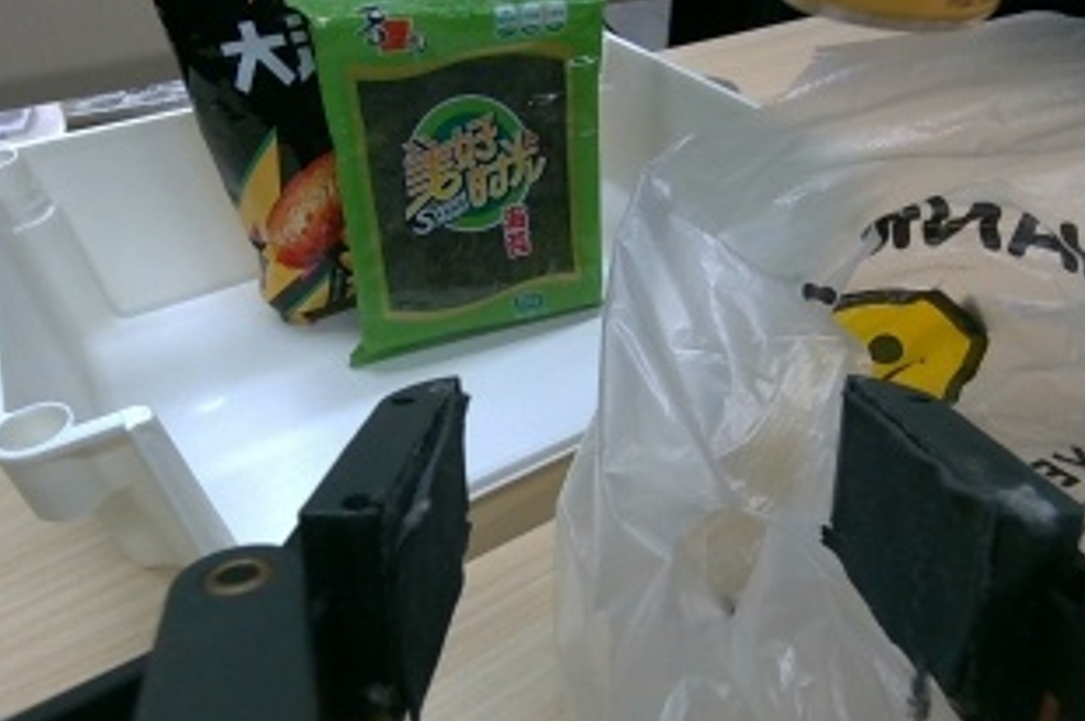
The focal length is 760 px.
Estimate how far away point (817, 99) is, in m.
0.22
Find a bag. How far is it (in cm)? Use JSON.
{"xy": [1006, 225], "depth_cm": 23.2}
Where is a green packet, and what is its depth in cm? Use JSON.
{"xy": [453, 40], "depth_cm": 26.2}
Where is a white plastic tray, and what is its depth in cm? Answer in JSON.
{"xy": [134, 358], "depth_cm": 31.8}
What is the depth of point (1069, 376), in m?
0.26
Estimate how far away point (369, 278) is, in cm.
28.8
